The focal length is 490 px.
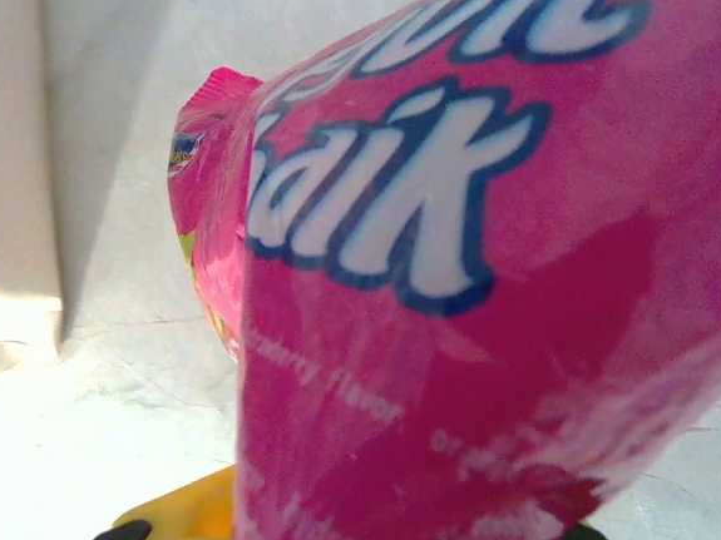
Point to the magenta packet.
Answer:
(470, 293)

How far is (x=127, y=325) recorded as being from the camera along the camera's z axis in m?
0.288

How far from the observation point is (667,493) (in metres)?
0.211

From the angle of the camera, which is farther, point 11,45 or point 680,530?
point 11,45

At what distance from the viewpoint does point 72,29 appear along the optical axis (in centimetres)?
27.2

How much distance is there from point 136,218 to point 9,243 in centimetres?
6.4

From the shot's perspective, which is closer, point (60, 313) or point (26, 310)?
point (26, 310)

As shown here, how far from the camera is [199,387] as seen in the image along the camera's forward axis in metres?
0.277

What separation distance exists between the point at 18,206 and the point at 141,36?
11.1cm

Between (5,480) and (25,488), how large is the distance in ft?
0.066

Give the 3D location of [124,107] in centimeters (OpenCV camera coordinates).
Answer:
(-13.1, -9.1, 26.9)

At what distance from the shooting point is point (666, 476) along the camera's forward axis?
0.210 metres

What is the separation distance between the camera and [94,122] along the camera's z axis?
27.6 centimetres

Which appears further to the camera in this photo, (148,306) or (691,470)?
(148,306)

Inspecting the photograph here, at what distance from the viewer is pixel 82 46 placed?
27.2cm

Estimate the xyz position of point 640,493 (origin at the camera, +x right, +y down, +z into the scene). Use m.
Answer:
(0.121, 0.097, 0.214)

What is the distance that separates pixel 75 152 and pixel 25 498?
0.252m

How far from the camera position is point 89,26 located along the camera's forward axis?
26.9 centimetres
